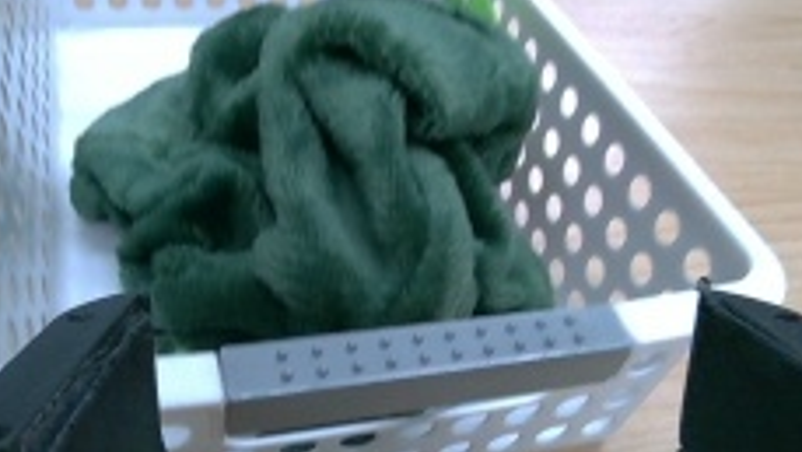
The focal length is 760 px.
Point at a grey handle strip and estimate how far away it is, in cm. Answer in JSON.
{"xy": [425, 369], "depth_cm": 14.0}
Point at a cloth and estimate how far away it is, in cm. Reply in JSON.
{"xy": [337, 173], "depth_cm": 17.8}
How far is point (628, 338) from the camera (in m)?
0.151
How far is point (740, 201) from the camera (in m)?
0.313
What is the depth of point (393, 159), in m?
0.171
